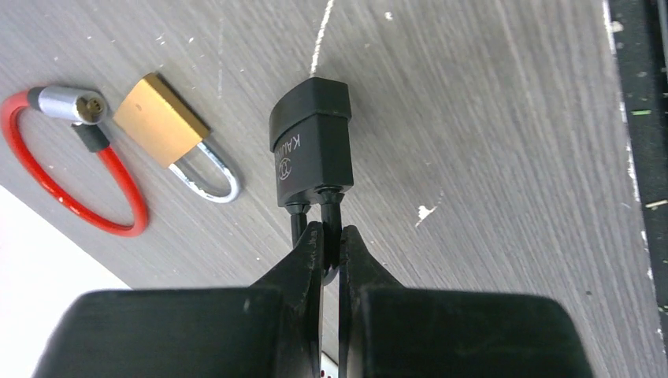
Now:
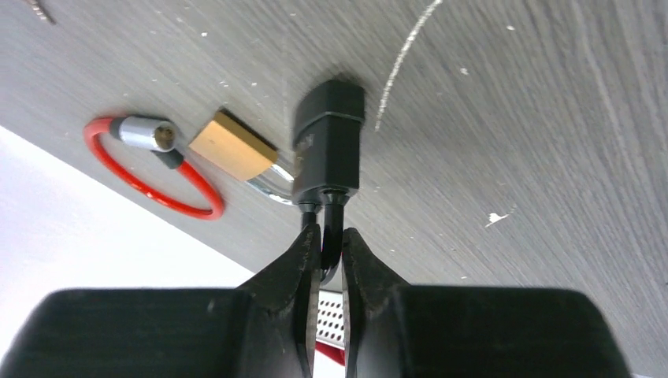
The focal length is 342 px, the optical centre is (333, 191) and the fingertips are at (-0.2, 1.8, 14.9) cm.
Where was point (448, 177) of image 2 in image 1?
[377, 157]
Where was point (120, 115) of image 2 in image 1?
[45, 85]
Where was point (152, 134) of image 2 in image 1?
[75, 102]
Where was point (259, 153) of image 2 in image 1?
[188, 126]
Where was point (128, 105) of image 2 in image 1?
[57, 74]
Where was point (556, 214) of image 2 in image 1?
[481, 202]
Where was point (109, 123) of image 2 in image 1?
[30, 91]
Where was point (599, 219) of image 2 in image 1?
[520, 206]
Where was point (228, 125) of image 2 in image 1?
[158, 88]
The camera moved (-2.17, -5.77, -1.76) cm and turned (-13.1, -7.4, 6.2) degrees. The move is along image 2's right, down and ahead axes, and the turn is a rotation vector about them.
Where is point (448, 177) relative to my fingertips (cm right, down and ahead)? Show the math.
Match in image 1: (377, 157)
Lens distortion: small
Corrected for the turn = (377, 157) rotated by (13.1, 7.4, -6.2) degrees = (418, 65)
Parallax in y = 65 − 177 = -112 px
Pixels from centre = 65 − 191 = -126 px
Depth = (focal length × move down − pixels from centre × move ahead) ÷ parallax = (342 × (-5.77) − (-126) × (-1.76)) ÷ (-112) = (-1973.34 − 221.76) ÷ (-112) = -2195.1 ÷ (-112) = 19.6 cm
Right of the camera = (x − centre x) × depth ÷ focal length = (448 − 333) × 19.6 ÷ 342 = 6.6 cm
Down from the camera = (y − centre y) × depth ÷ focal length = (177 − 191) × 19.6 ÷ 342 = -0.8 cm
From the fingertips = (right, down, depth) − fingertips = (6.6, -0.8, 19.6) − (-0.2, 1.8, 14.9) = (6.8, -2.6, 4.7) cm
Between the fingers? no
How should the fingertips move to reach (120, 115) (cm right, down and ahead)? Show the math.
Match in image 1: (45, 85)
Lens distortion: small
Corrected for the turn = (45, 85) rotated by (13.1, 7.4, -6.2) degrees = (80, 38)
Parallax in y = 38 − 115 = -77 px
Pixels from centre = 38 − 191 = -153 px
Depth = (focal length × move down − pixels from centre × move ahead) ÷ parallax = (342 × (-5.77) − (-153) × (-1.76)) ÷ (-77) = (-1973.34 − 269.28) ÷ (-77) = -2242.62 ÷ (-77) = 29.1 cm
Right of the camera ≈ -18.4 cm
Down from the camera ≈ -6.5 cm
From the fingertips = (right, down, depth) − fingertips = (-18.4, -6.5, 29.1) − (-0.2, 1.8, 14.9) = (-18.2, -8.3, 14.2) cm
Between the fingers? no
